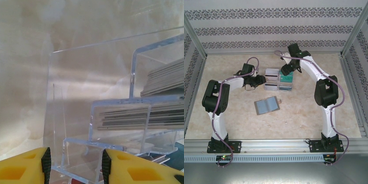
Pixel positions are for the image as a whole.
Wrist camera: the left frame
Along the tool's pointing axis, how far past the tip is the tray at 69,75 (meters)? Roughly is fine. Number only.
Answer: 0.06
